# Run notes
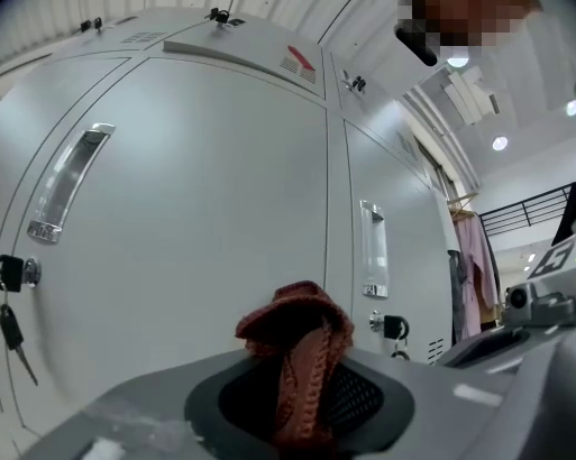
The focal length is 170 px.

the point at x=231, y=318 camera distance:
97 millimetres
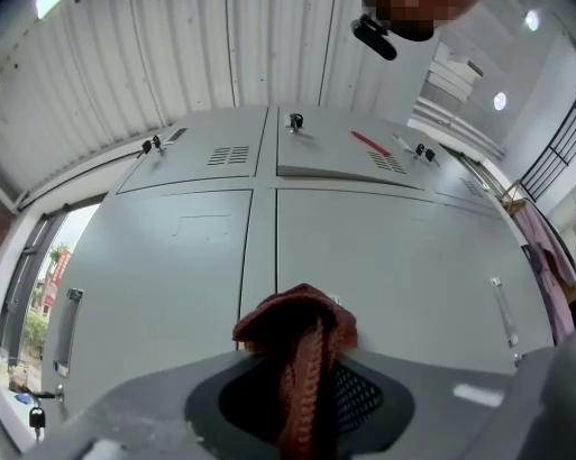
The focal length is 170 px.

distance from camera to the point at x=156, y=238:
167 millimetres
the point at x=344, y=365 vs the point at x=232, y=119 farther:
The point at x=232, y=119
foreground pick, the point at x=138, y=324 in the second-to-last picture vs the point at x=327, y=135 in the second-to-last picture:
The point at x=138, y=324 in the second-to-last picture
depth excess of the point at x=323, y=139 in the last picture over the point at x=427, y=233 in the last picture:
117 millimetres
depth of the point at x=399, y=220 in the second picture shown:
201 millimetres
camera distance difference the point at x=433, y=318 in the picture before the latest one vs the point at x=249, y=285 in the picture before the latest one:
84 millimetres
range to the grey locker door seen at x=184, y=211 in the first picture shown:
106 millimetres
